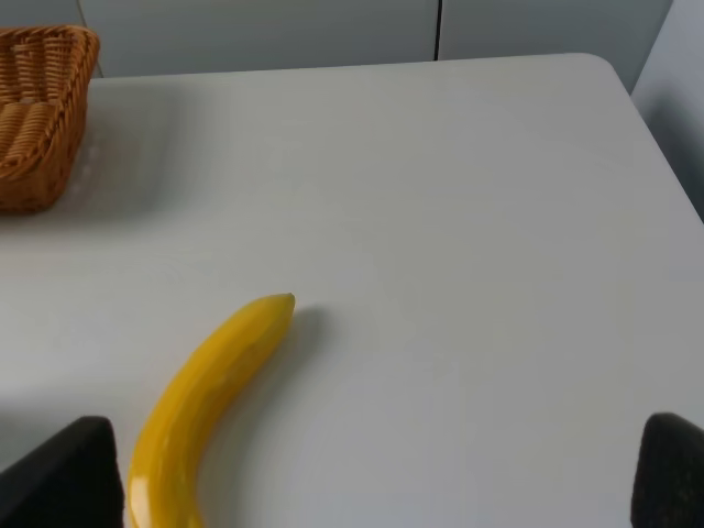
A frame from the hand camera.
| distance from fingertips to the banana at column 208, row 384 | 28.5 cm |
